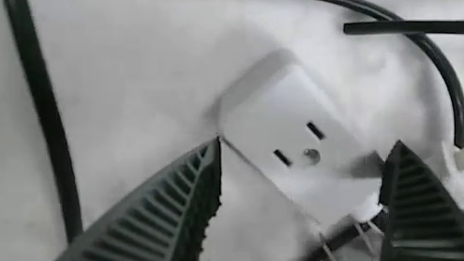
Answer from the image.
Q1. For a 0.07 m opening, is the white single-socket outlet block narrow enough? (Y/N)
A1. Y

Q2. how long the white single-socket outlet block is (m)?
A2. 0.055

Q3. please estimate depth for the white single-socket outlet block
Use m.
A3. 0.122

